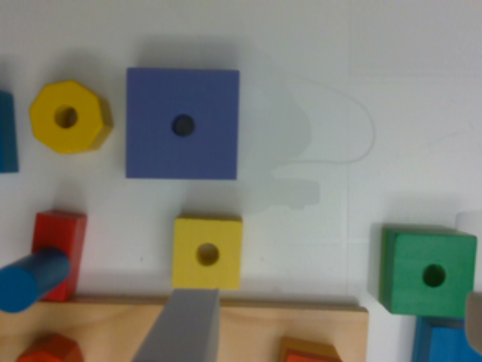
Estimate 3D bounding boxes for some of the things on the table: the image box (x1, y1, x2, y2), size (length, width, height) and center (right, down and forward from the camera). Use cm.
yellow square block: [172, 217, 243, 290], [5.1, 4.9, 3.1], [-2.5, 5.2, 34.8] cm
blue square block: [127, 68, 239, 179], [7.9, 7.7, 2.9], [-4.2, -4.1, 34.4] cm
yellow octagonal block: [30, 80, 113, 154], [5.2, 4.9, 2.9], [-12.2, -4.5, 34.3] cm
green block: [380, 226, 477, 318], [6.2, 6.1, 3.1], [13.8, 6.6, 35.1] cm

